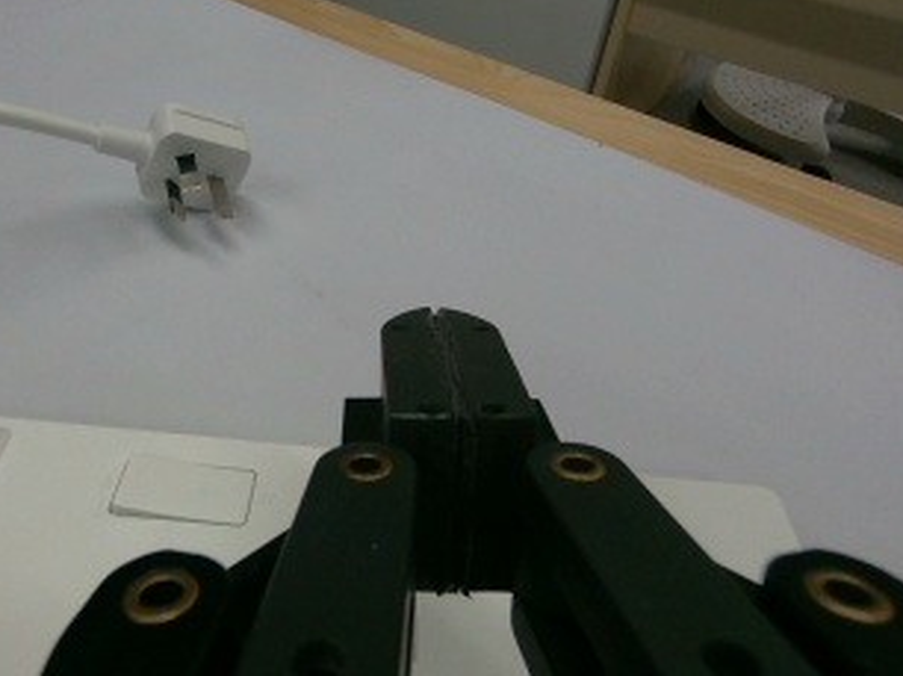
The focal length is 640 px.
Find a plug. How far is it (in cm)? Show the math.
Pixel: (196, 163)
Edge pixels: (181, 217), (205, 114)
Apparent span = √((205 − 181)² + (217 − 114)²) = 106 px
Physical span ≈ 3.8 cm
Distance from the camera = focal length × physical span ÷ apparent span = 640 × 3.8 ÷ 106 = 22.9 cm
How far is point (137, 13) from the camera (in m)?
0.400
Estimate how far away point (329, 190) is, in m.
0.272
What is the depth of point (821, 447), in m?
0.189
